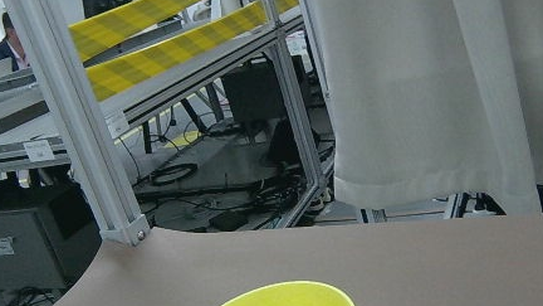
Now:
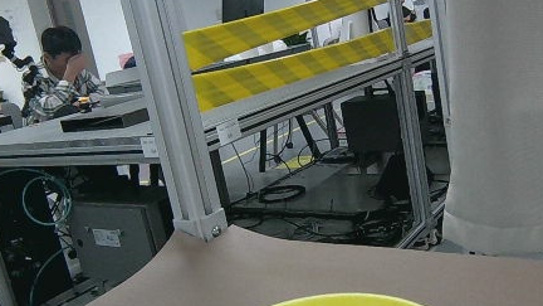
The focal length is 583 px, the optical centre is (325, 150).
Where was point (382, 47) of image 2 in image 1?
[255, 19]
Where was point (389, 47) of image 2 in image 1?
[261, 19]
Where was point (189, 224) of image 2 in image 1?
[116, 233]
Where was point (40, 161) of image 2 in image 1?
out of view
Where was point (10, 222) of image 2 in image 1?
out of view
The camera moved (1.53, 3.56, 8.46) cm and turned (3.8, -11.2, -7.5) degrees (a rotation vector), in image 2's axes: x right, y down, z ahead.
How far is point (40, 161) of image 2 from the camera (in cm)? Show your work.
Same point in image 1: out of view, so can't triangulate
Depth by eye ≈ 171.2 cm
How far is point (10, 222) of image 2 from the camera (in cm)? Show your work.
Same point in image 1: out of view, so can't triangulate
Depth by eye ≈ 215.2 cm
